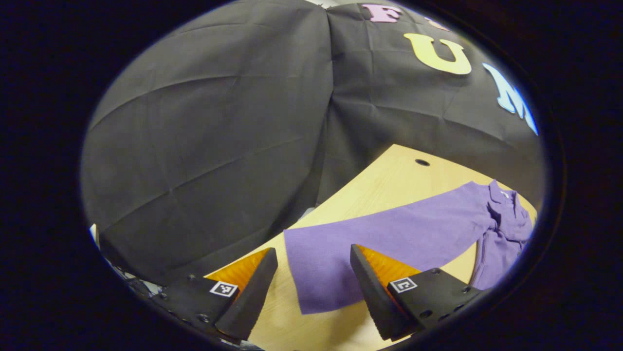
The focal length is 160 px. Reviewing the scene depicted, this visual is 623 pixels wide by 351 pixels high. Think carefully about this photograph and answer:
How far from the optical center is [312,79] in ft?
2.417

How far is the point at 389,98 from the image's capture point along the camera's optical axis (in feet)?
2.070

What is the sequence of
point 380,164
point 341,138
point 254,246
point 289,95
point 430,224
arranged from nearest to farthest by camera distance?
point 430,224, point 380,164, point 289,95, point 254,246, point 341,138

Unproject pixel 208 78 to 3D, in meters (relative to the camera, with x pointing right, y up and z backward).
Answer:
(-0.404, 0.441, -0.382)

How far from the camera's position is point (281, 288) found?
12.5 cm

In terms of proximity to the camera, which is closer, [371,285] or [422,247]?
[371,285]

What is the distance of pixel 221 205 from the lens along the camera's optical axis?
23.81 inches

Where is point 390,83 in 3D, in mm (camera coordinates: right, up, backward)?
(409, 554, -585)

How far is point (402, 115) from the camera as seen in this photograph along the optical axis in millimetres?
615

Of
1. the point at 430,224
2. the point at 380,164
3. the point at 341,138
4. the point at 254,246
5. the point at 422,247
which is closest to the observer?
the point at 422,247

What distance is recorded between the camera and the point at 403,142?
66.6cm

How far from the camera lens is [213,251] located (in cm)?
60.3

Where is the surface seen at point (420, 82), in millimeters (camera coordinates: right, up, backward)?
(524, 522, -462)

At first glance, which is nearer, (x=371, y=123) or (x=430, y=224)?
(x=430, y=224)

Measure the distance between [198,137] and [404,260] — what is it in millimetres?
692

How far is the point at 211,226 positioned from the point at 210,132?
1.535ft

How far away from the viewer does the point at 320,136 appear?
3.131ft

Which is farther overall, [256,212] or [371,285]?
[256,212]

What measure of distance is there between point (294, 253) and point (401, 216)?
0.183 meters

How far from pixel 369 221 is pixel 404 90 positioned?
2.462 feet

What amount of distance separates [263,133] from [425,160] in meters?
0.682

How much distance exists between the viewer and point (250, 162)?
66.3cm

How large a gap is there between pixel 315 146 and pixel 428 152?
646 mm
